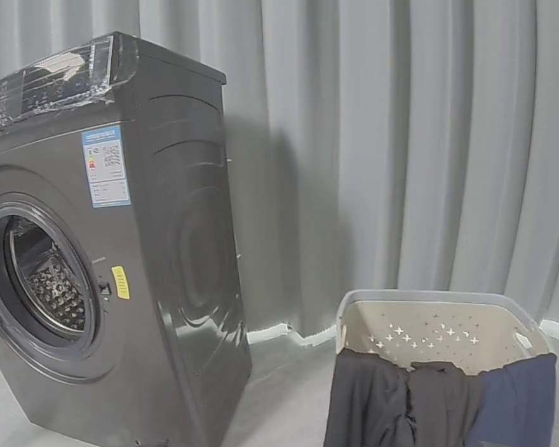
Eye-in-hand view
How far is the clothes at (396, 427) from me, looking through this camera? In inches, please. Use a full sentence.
In camera coordinates, the clothes at (396, 427) has a depth of 16.7 in.
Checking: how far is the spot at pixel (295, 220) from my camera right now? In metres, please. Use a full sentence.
In this image, the depth of the spot at pixel (295, 220) is roughly 0.950 m.
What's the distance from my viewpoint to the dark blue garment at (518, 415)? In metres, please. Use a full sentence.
The estimated depth of the dark blue garment at (518, 415) from the camera is 0.374 m.
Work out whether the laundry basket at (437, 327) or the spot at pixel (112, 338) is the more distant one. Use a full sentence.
Comparing the spot at pixel (112, 338) and the laundry basket at (437, 327), the more distant object is the laundry basket at (437, 327).
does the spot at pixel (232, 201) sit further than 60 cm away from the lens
yes
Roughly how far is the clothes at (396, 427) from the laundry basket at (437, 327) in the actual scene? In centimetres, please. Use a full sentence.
The clothes at (396, 427) and the laundry basket at (437, 327) are 30.5 cm apart.
